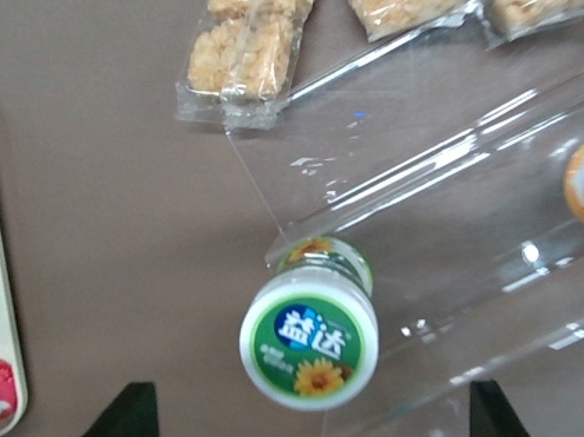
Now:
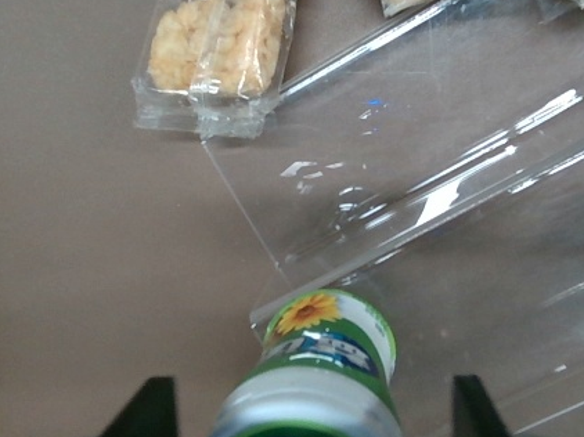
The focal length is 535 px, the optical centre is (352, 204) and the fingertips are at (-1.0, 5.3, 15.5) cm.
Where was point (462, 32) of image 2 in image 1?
[426, 55]
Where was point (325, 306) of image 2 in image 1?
[323, 245]
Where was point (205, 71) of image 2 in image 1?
[234, 78]
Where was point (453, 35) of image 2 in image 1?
[419, 57]
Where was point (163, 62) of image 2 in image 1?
[200, 71]
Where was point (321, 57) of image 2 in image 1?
[320, 70]
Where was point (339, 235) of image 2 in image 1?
[330, 208]
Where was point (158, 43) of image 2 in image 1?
[196, 56]
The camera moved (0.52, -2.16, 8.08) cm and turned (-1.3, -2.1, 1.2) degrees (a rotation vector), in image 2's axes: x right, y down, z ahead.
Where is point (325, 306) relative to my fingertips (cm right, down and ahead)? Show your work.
Same point in image 1: (323, 245)
Lens distortion: small
Without the rotation = (323, 245) rotated by (1.3, 2.1, -1.2) degrees = (343, 233)
Disparity in y = 233 - 306 = -73 px
Pixels from centre = 233 - 204 = 29 px
Depth = (focal length × move down - pixels from centre × move ahead) / disparity = (535 × (-2.16) - 29 × 8.08) / (-73) = (-1155.6 - 234.32) / (-73) = -1389.92 / (-73) = 19.0 cm
Right of the camera = (x - centre x) × depth / focal length = (325 - 352) × 19.0 / 535 = -1.0 cm
Down from the camera = (y - centre y) × depth / focal length = (306 - 204) × 19.0 / 535 = 3.6 cm
Offset = (right, down, depth) - fingertips = (-1.0, 3.6, 19.0) - (-1.0, 5.3, 15.5) = (0.0, -1.7, 3.5) cm
Would closing now pinch that exact spot? no
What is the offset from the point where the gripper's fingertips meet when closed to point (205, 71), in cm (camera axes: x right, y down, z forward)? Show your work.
Same point in image 1: (234, 78)
Lens distortion: small
Without the rotation = (234, 78) rotated by (1.3, 2.1, -1.2) degrees = (251, 68)
Disparity in x = 251 - 205 = 46 px
Pixels from centre = 251 - 352 = -101 px
Depth = (focal length × move right - pixels from centre × move ahead) / disparity = (535 × 0.52 - (-101) × 8.08) / 46 = (278.2 - (-816.08)) / 46 = 1094.28 / 46 = 23.8 cm
Right of the camera = (x - centre x) × depth / focal length = (205 - 352) × 23.8 / 535 = -6.5 cm
Down from the camera = (y - centre y) × depth / focal length = (71 - 204) × 23.8 / 535 = -5.9 cm
Offset = (right, down, depth) - fingertips = (-6.5, -5.9, 23.8) - (-1.0, 5.3, 15.5) = (-5.5, -11.2, 8.3) cm
Would closing now pinch that exact spot? no
